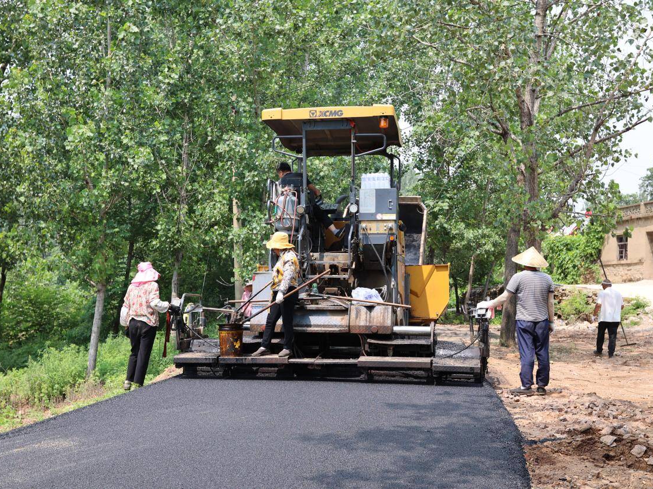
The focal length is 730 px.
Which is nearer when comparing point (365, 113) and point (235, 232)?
point (365, 113)

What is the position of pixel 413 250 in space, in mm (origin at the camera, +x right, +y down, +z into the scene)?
(1515, 108, 12739)

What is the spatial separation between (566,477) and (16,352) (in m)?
20.6

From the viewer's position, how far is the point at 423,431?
5991 millimetres

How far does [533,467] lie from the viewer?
5120mm

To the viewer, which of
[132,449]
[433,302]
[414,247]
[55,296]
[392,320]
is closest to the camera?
[132,449]

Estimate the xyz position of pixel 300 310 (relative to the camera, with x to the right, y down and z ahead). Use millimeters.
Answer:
(-323, 824, 9082)

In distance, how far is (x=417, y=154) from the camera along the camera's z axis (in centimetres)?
2594

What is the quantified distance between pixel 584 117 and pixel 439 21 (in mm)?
3511

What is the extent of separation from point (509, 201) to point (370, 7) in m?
5.33

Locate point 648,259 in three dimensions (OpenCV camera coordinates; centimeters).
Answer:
(1582, 74, 3606)

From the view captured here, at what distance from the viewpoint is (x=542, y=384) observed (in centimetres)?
859

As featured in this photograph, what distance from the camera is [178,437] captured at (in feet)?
18.7

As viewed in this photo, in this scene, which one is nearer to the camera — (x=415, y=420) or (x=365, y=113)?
(x=415, y=420)

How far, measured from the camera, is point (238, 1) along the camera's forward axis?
57.4ft

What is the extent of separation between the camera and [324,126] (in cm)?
963

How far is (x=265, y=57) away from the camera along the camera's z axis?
17.9 meters

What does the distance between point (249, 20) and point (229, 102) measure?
2115 millimetres

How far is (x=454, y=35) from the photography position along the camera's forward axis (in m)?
14.2

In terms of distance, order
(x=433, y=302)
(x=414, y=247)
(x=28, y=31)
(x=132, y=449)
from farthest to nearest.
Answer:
(x=28, y=31) → (x=414, y=247) → (x=433, y=302) → (x=132, y=449)

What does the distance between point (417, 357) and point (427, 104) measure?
10668 millimetres

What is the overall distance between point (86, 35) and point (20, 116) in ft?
7.61

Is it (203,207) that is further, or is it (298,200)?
(203,207)
